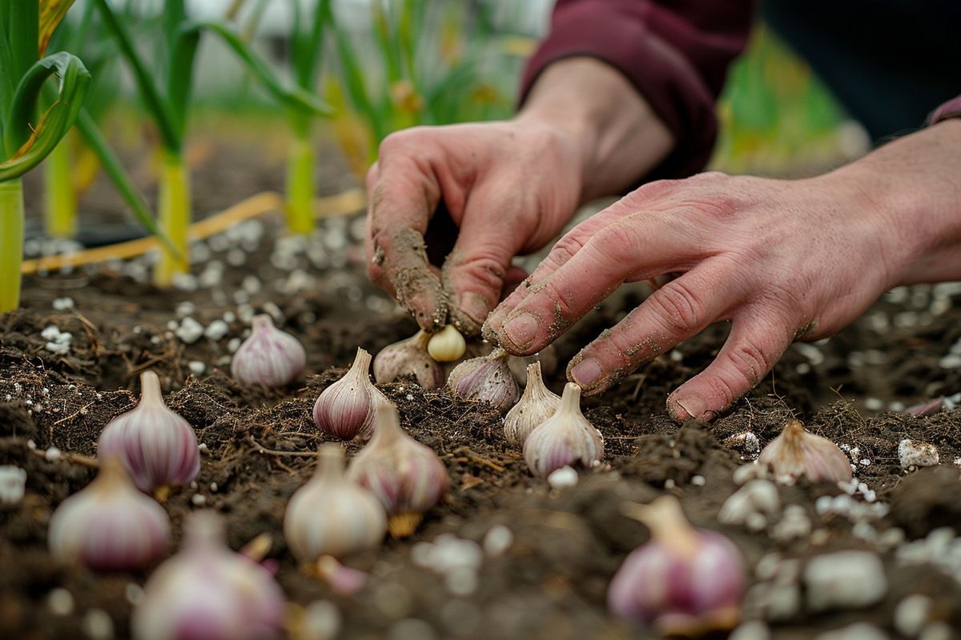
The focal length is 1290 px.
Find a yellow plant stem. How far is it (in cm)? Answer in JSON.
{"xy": [173, 218], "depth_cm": 81.7}
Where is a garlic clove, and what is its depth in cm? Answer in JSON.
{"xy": [399, 473], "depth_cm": 44.4}
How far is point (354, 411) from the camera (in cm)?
51.4
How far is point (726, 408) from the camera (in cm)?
54.0
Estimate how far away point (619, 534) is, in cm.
42.8
